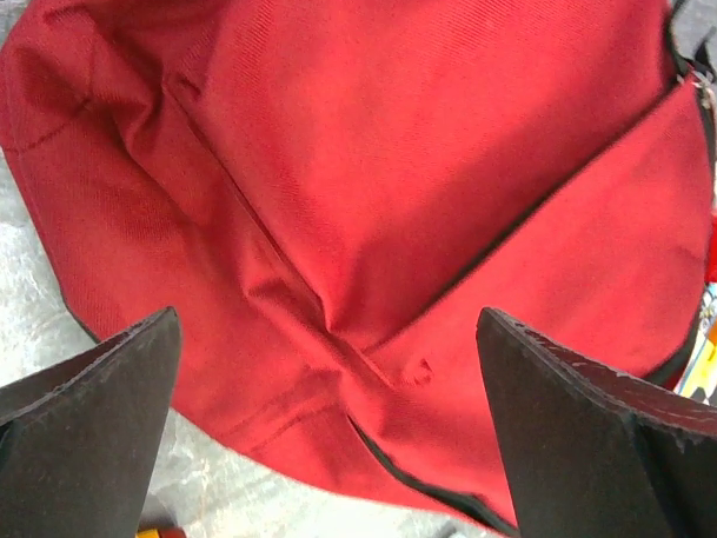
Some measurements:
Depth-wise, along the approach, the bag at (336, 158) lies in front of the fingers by 8 centimeters.
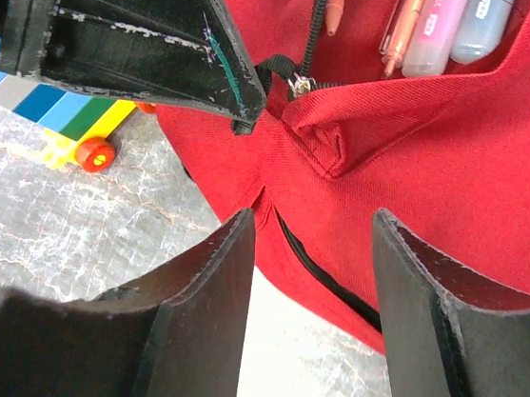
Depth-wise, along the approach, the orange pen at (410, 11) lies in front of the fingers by 13 centimeters.
